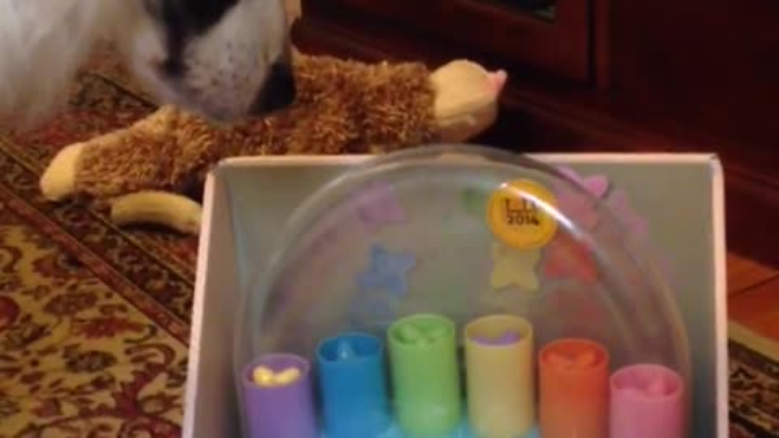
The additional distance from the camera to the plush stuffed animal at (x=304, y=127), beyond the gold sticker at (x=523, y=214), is 0.41 m.
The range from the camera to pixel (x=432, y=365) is 1.35 m.
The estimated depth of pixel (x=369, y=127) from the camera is 1.78 m.
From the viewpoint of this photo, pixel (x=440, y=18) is 1.97 m away.
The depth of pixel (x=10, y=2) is 1.32 m.
